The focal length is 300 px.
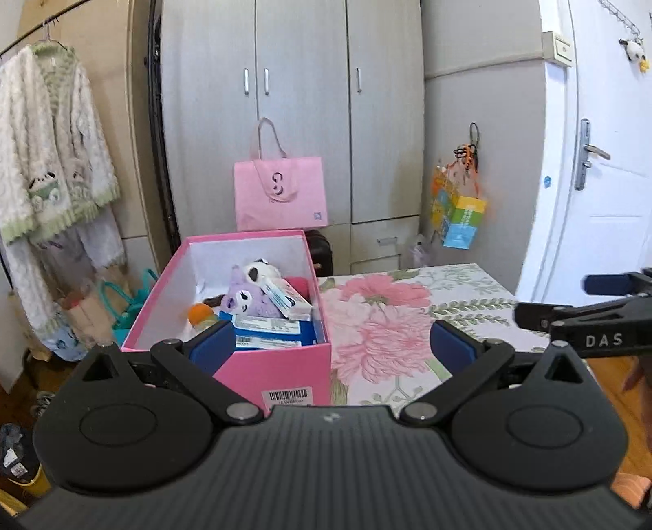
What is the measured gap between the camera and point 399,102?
1.127 metres

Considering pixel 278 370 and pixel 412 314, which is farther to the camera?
pixel 412 314

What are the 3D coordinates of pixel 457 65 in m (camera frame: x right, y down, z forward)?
(0.486, -0.707, 0.929)

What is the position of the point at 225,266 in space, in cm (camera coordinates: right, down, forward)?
(-18.2, 2.7, 51.0)

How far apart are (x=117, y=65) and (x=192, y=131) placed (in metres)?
0.490

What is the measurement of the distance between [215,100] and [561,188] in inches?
45.83

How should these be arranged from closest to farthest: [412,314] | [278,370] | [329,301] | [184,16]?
[278,370], [412,314], [329,301], [184,16]

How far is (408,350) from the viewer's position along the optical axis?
1.298 ft

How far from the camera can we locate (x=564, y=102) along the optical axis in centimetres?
57.5

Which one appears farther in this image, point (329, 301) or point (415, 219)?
point (415, 219)

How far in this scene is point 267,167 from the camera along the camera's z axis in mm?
1024

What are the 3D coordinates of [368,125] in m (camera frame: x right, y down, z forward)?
(0.156, -0.500, 1.135)

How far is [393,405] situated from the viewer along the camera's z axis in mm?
311

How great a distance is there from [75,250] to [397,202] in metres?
1.486

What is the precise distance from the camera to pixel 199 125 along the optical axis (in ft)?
3.123

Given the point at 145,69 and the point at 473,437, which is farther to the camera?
the point at 145,69

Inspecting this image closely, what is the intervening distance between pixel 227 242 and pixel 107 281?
834mm

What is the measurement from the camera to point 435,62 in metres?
1.059

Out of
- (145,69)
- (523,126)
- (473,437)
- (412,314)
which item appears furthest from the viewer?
(145,69)

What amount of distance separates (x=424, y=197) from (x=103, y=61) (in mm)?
1547

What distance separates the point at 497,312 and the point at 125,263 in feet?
4.503

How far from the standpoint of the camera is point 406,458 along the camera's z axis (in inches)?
1.80

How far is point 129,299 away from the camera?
1010mm
